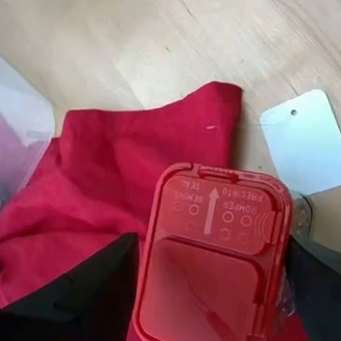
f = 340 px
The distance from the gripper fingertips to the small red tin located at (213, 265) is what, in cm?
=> Estimated at 0.6 cm.
